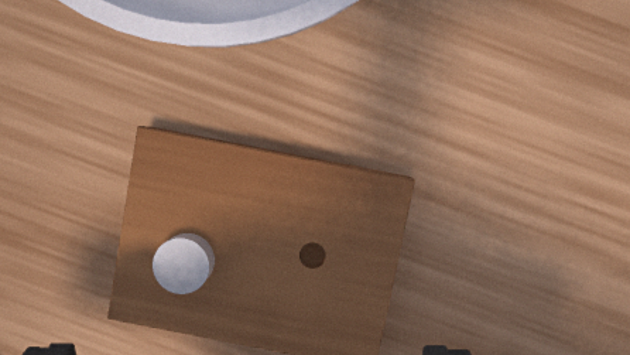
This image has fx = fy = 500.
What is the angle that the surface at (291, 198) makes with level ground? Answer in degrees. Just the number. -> 0
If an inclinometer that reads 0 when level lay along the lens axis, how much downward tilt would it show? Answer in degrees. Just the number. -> 85
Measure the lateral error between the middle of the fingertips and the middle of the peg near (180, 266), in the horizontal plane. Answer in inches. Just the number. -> 1
